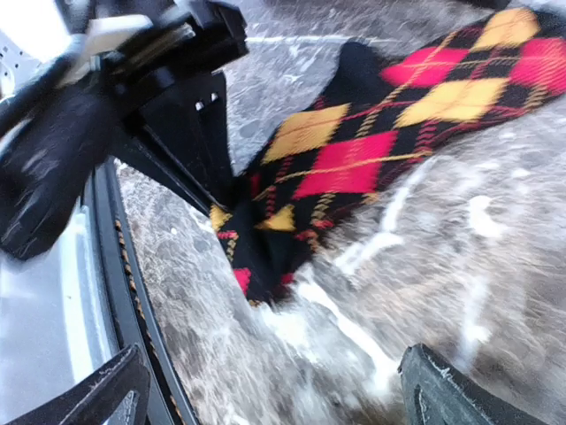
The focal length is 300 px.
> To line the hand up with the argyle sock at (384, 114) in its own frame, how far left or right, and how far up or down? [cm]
5.6 centimetres to the right and 7.1 centimetres up
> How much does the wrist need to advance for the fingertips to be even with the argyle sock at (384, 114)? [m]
0.090 metres
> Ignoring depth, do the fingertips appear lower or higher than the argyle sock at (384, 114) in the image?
lower
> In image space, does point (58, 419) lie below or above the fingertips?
below
